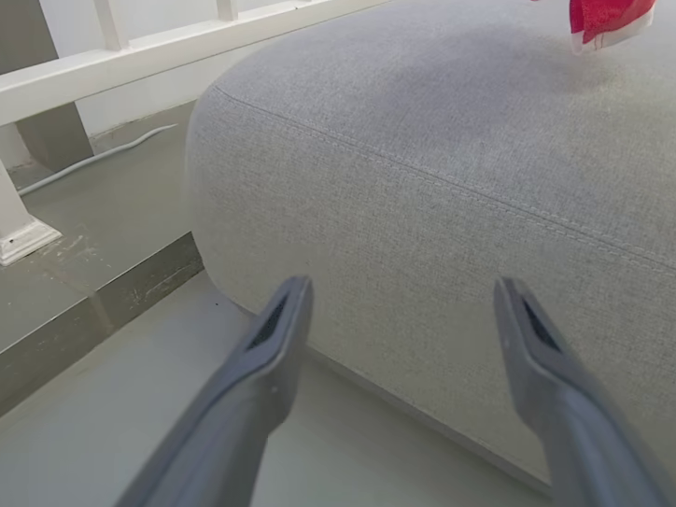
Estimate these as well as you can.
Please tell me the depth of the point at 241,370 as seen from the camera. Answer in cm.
~8.3 centimetres

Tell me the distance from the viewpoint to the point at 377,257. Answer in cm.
~32.2 centimetres

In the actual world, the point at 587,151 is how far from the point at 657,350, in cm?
~13.2 centimetres

